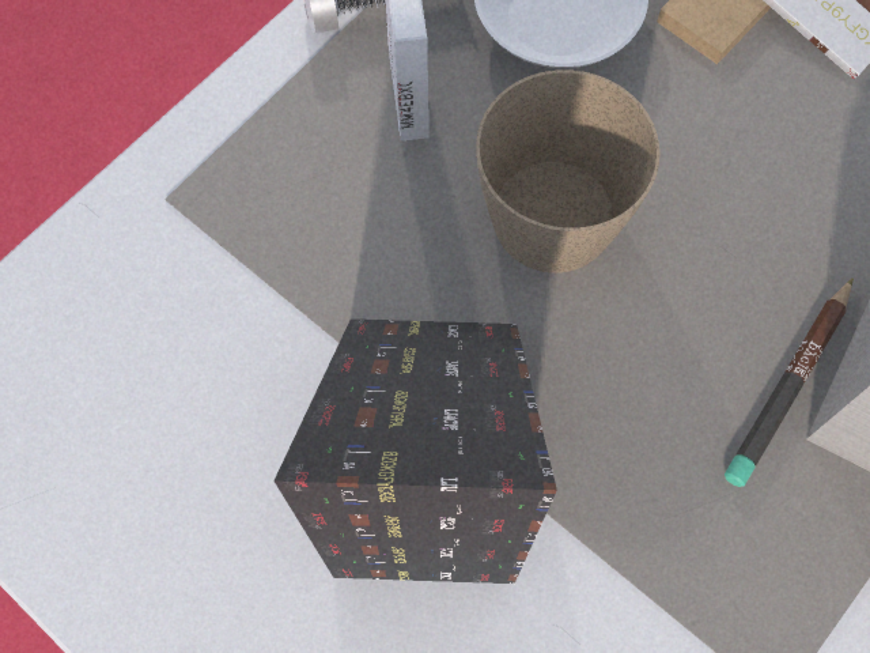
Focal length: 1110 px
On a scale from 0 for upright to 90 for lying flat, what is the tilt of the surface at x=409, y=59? 0°
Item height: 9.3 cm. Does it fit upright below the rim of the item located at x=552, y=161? No
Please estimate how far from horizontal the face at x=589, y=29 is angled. 0°
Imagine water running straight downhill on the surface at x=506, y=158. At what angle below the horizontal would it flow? 80°
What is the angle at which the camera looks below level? 69°
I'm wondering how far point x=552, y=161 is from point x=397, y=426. 20.9 cm
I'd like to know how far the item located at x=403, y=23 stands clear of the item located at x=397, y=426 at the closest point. 8.7 cm
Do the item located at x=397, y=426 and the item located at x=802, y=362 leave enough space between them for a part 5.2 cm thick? Yes
